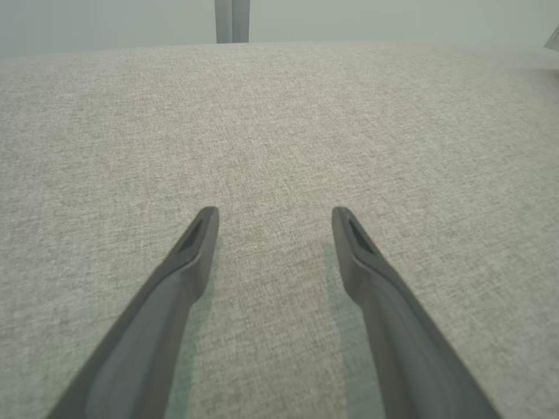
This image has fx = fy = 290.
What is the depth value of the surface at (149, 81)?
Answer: Approx. 18.3 centimeters.
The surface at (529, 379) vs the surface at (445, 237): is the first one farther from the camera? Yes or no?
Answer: No.
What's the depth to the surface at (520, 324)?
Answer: Approx. 10.2 centimeters.
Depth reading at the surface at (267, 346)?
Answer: Approx. 8.7 centimeters.
